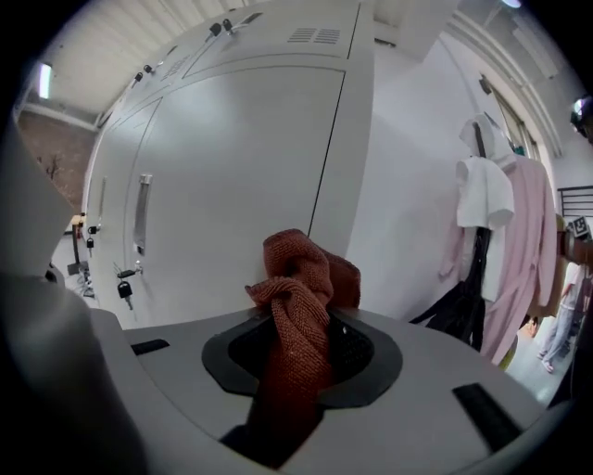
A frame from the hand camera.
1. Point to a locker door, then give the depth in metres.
x=241, y=176, 0.096 m
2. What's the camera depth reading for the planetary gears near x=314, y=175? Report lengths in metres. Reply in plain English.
I can't tell, because I don't see any planetary gears.
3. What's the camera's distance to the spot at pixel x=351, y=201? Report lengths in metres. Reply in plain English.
By my estimate, the spot at pixel x=351, y=201 is 0.086 m from the camera.
